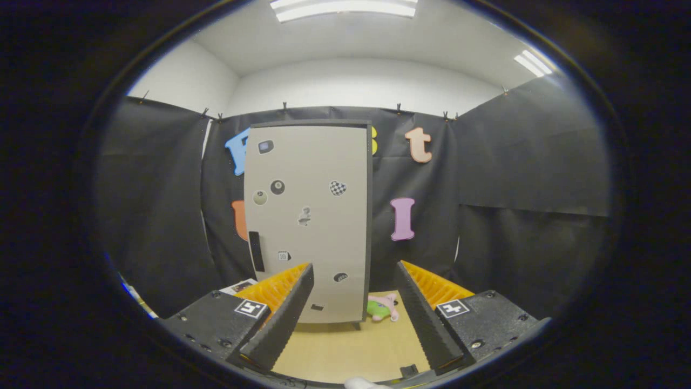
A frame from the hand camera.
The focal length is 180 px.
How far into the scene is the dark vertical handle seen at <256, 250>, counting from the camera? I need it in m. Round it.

It's roughly 0.47 meters from the lens.

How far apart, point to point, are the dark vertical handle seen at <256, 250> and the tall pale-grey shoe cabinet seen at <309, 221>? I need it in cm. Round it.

Estimated: 20 centimeters.

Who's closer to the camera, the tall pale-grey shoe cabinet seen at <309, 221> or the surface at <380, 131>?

The nearer one is the tall pale-grey shoe cabinet seen at <309, 221>.

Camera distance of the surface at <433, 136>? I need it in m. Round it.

Looks like 1.11 meters.

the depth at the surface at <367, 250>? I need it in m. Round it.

It's 0.52 meters away.

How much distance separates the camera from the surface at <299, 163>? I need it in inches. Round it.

About 19 inches.

